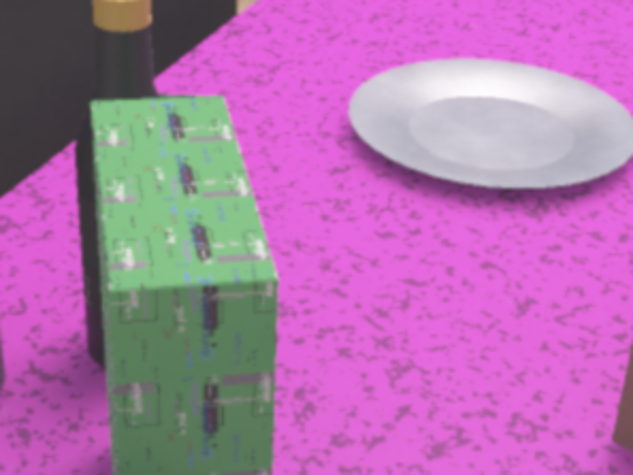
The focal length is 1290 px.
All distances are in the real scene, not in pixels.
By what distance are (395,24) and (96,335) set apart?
1.993 ft

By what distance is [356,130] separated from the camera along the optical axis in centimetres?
103.4

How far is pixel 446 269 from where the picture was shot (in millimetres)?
892

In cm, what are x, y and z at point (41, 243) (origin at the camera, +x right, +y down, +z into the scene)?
(-19.1, 0.5, 89.9)

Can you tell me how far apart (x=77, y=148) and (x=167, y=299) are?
0.856ft

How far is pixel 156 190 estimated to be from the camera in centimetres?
53.9

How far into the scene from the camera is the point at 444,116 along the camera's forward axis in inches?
43.00

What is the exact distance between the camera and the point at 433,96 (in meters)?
1.121

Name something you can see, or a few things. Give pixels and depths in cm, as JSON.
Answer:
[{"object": "box", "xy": [190, 361], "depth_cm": 49.8}, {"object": "plate", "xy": [493, 122], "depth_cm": 108.6}]

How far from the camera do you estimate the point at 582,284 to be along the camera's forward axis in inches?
34.77

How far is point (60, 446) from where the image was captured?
0.719 metres

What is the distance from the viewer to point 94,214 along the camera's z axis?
0.725 m

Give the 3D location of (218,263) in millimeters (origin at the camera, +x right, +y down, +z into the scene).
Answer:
(-38, 10, 493)

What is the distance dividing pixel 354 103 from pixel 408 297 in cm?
26.7
